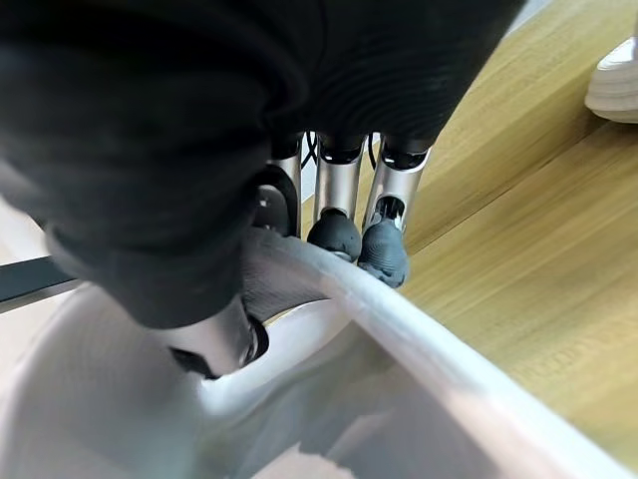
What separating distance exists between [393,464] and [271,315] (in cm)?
7.8

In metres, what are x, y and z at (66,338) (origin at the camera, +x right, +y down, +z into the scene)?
(-0.068, 0.025, 0.084)

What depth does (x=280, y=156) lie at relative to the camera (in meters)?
0.09

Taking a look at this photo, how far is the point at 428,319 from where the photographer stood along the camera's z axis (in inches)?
2.94

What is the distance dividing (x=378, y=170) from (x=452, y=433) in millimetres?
83

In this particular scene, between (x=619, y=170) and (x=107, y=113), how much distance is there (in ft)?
0.53

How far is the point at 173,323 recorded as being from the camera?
69mm

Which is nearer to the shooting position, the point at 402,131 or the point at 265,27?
the point at 265,27

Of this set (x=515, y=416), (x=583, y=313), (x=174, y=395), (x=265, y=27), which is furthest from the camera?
(x=174, y=395)

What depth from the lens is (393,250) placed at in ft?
0.36

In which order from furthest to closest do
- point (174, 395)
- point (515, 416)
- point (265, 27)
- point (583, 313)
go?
point (174, 395) > point (583, 313) > point (515, 416) > point (265, 27)

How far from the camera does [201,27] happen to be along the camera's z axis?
37 mm

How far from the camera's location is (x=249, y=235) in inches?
3.48

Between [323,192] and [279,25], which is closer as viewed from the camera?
[279,25]

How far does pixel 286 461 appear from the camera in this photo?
0.12 m

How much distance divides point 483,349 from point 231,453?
0.11 m

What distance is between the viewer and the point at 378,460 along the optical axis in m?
0.13

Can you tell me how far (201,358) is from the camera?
0.08 meters

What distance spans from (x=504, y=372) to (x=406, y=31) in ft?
0.31

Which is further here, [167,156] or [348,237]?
[348,237]

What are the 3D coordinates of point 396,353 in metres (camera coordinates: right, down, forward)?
(0.021, 0.025, 0.073)

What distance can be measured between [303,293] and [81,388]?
0.07m

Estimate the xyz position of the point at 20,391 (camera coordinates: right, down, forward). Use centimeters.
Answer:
(-8.2, 4.0, 8.4)
